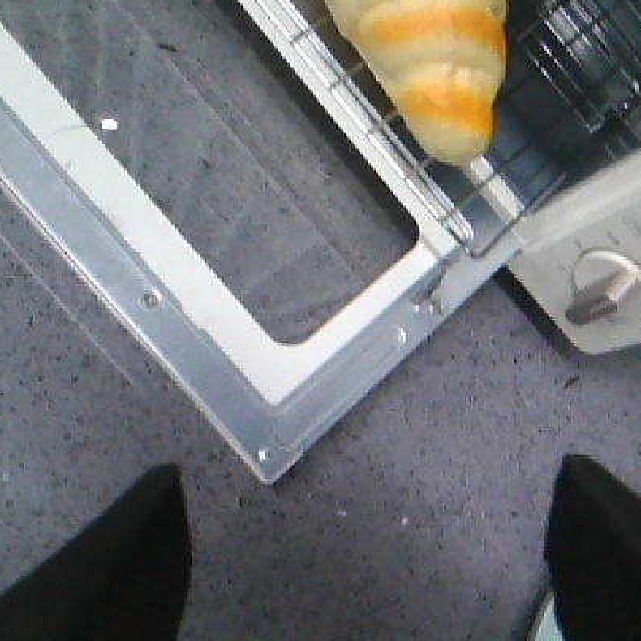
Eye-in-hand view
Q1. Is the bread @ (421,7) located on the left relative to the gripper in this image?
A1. No

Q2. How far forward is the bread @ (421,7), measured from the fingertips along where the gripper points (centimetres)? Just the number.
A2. 19.9

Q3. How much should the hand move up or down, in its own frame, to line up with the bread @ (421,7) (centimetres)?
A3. 7.3 up

